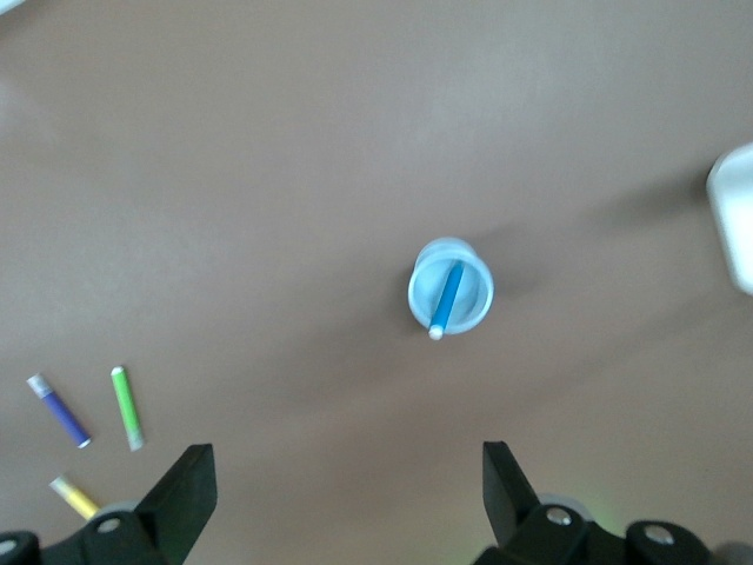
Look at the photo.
Determine if the blue cup at x=448, y=270 is positioned left of the end effector.
=> No.
In which lateral direction, left or right, does the blue marker at x=440, y=318 sit relative to the gripper? Reply in plain English.
=> Right, judging by the image.
Forward distance along the tool axis, fingertips to the blue marker at x=440, y=318? Reply in plain English.
=> Roughly 0.334 m.
Up or down in my own frame, to aim at the blue cup at x=448, y=270? Reply in plain English.
=> Up, in the camera frame.
